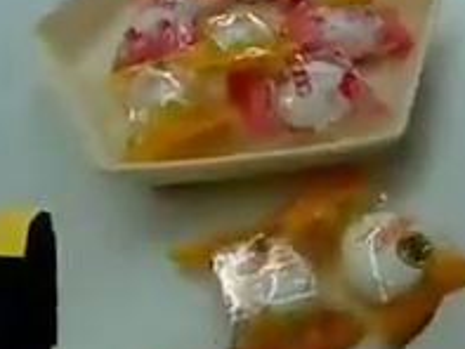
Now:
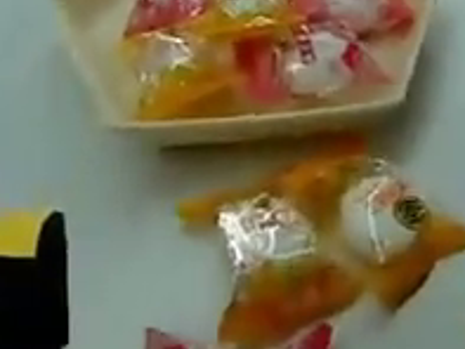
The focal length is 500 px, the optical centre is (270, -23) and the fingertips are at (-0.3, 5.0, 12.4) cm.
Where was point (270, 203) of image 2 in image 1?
[267, 245]
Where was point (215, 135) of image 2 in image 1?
[209, 173]
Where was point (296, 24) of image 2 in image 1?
[290, 54]
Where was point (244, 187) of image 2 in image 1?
[240, 228]
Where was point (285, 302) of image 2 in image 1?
[286, 347]
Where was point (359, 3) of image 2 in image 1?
[355, 27]
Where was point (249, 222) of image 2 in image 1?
[245, 266]
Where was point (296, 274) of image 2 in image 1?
[297, 318]
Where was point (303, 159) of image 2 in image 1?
[300, 196]
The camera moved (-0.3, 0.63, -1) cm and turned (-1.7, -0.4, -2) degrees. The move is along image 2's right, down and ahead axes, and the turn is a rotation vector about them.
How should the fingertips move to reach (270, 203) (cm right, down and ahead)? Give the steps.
Match in image 1: (267, 245)
Lens distortion: too large to triangulate
Depth ≈ 16.6 cm
Right of the camera ≈ 0.0 cm
Down from the camera ≈ 8.1 cm
Offset = (right, down, depth) - fingertips = (0.0, 8.1, 16.6) - (-0.3, 5.0, 12.4) = (0.3, 3.1, 4.2) cm
Would closing now pinch that exact spot? no
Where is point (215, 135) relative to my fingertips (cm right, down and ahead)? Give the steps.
Match in image 1: (209, 173)
Lens distortion: too large to triangulate
Depth ≈ 19.2 cm
Right of the camera ≈ -2.2 cm
Down from the camera ≈ 6.3 cm
Offset = (right, down, depth) - fingertips = (-2.2, 6.3, 19.2) - (-0.3, 5.0, 12.4) = (-1.9, 1.3, 6.8) cm
Would closing now pinch that exact spot? no
